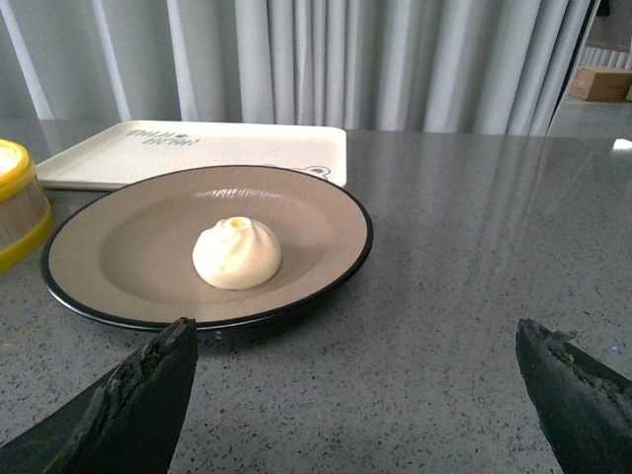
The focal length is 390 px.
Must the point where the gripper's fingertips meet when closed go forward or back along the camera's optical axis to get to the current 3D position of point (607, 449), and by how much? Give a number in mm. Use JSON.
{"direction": "back", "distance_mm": 28}

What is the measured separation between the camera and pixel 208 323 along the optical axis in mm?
196

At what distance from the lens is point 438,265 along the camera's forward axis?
1.087ft

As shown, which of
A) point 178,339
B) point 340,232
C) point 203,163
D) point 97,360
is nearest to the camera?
point 178,339

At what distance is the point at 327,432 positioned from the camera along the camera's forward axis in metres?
0.197

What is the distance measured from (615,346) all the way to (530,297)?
2.32 inches

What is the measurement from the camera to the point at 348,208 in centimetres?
31.3

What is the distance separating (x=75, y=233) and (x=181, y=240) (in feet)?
0.243

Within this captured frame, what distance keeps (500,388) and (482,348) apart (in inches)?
1.24

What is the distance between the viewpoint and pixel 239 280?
0.818ft

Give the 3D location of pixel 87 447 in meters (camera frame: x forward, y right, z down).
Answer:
(0.060, -0.035, 0.032)

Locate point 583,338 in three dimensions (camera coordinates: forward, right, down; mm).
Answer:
(258, 177, 64)

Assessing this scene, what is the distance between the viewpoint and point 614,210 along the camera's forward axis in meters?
0.428

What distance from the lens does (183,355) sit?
0.089 m

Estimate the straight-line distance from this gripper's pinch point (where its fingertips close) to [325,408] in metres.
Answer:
0.127

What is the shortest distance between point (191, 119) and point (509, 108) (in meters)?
0.568

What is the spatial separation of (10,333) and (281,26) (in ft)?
1.841

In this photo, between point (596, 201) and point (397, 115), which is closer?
point (596, 201)

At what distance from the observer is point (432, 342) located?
25.2 centimetres

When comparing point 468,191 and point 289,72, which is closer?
point 468,191

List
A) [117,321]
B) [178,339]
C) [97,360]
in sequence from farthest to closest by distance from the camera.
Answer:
[97,360] > [117,321] > [178,339]

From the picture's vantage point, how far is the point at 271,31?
2.066 feet

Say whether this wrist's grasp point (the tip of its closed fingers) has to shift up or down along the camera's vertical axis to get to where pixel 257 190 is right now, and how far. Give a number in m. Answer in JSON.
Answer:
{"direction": "up", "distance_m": 0.071}

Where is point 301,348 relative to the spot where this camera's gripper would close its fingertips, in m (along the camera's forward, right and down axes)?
(0.145, -0.017, 0.044)

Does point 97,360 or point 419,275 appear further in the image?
point 419,275

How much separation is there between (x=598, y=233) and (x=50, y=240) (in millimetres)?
472

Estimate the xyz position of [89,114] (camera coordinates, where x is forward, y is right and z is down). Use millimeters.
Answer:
(756, -440, -248)
